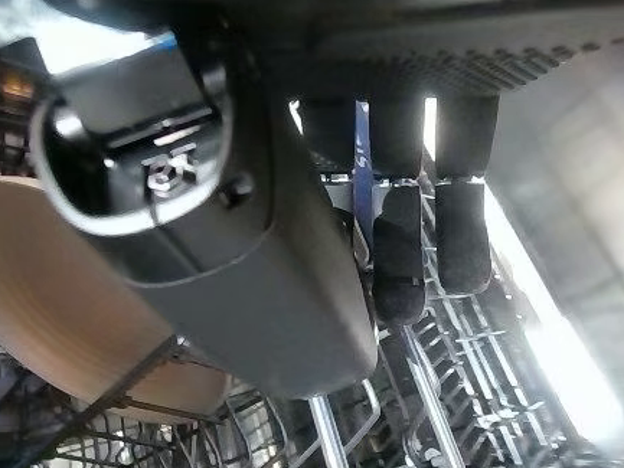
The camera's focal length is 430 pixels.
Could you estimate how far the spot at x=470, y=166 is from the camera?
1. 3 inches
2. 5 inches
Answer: 2
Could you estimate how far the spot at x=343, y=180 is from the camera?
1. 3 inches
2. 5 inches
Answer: 2
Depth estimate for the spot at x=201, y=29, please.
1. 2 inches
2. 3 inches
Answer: 1
